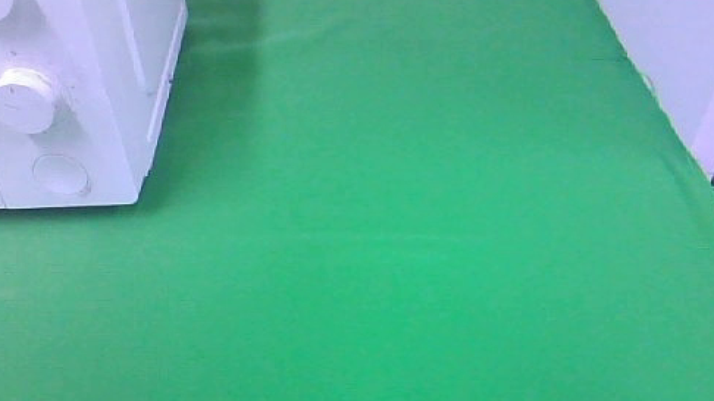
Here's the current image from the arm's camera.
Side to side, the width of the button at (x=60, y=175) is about 0.035 m.
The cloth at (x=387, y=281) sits 0.482 m from the camera.
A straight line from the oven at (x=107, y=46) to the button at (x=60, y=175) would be 0.094 m long.
